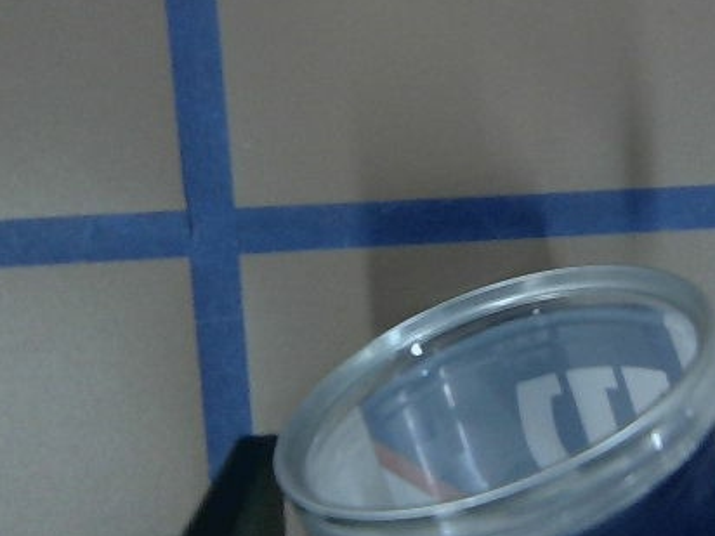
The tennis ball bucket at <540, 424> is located 0.6 cm from the end effector's fingertips.
